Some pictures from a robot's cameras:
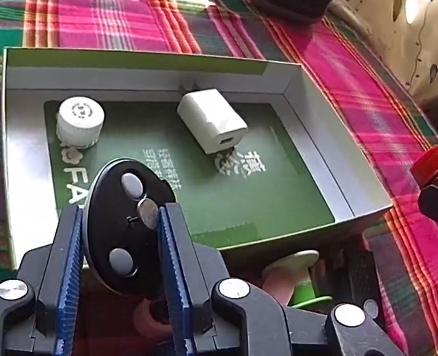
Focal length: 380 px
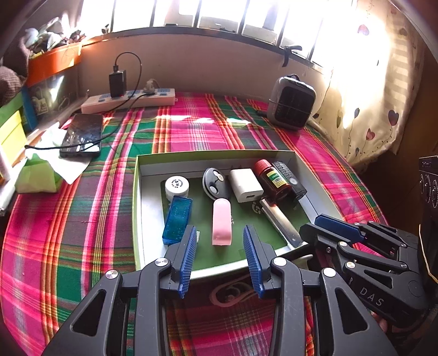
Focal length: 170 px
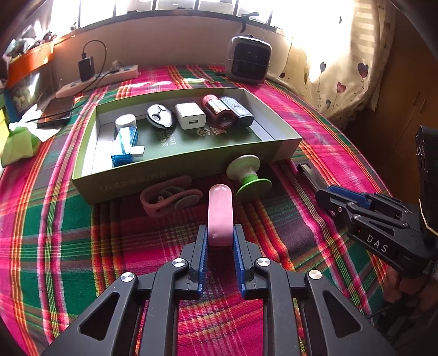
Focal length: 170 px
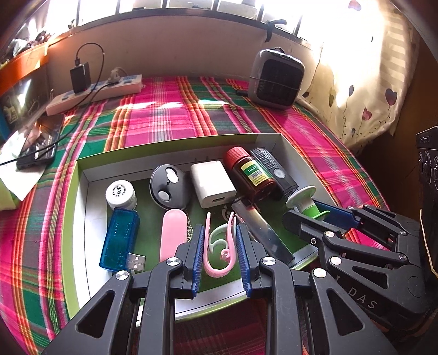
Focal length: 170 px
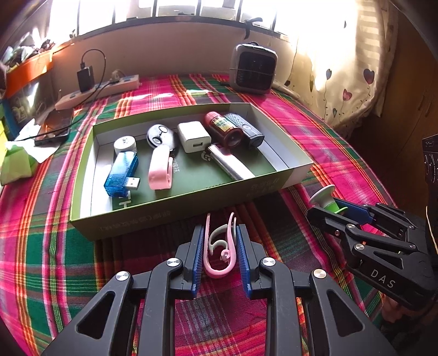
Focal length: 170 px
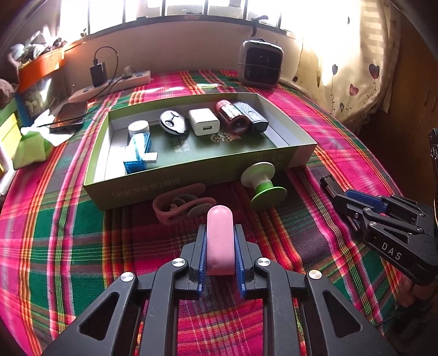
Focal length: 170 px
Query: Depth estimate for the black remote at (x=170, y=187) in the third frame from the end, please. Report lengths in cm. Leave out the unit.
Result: 13.9
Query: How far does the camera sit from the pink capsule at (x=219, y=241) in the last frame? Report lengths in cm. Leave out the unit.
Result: 9.8
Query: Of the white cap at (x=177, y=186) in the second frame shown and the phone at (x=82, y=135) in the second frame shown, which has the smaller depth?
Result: white cap
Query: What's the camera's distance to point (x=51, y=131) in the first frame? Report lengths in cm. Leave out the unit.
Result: 21.3
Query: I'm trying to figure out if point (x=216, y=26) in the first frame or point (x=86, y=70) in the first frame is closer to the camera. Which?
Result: point (x=86, y=70) in the first frame
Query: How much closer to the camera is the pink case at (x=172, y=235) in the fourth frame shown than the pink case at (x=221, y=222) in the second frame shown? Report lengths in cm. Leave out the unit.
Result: 4.7
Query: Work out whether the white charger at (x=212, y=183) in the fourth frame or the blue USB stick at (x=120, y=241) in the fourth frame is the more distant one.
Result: white charger
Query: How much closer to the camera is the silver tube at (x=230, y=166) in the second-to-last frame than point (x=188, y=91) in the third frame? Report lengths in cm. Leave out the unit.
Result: 4.4
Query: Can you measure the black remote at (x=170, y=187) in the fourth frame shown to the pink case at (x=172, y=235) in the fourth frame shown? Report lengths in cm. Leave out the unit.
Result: 4.5
